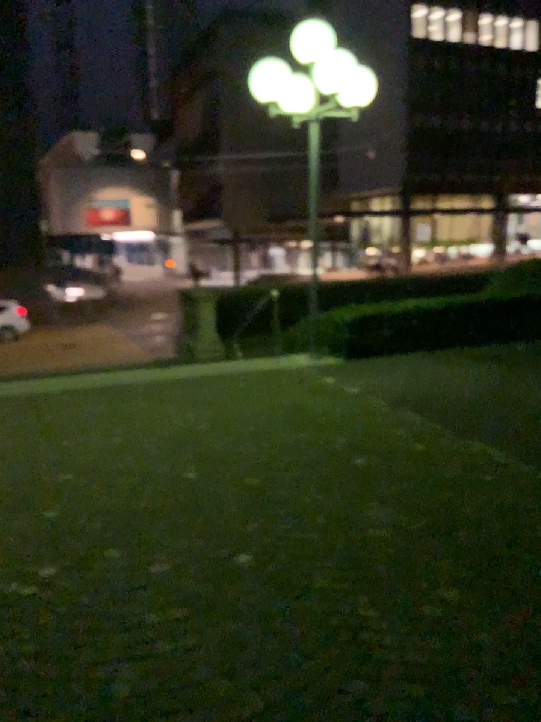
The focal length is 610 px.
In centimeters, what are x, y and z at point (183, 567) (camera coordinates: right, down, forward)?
(-42, 105, 300)

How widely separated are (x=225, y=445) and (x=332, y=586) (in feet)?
7.16

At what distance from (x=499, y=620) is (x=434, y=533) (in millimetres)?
774

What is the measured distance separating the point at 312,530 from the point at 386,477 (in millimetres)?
917

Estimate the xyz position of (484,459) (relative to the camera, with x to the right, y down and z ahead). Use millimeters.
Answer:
(1525, 754, 4332)

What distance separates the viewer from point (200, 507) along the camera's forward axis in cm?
368

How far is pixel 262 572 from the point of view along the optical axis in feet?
9.59

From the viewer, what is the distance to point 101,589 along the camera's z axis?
2.81 m

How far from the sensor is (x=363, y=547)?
312 cm

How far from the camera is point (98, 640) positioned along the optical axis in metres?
2.44

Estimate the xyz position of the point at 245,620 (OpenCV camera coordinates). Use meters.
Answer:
(-0.10, 1.11, 2.55)

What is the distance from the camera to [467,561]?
9.73 feet

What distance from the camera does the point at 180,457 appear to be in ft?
15.1

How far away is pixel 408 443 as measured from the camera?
4.73 m

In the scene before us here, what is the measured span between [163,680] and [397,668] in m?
0.85

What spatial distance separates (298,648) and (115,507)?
1715 millimetres

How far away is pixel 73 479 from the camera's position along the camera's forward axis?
4172 millimetres
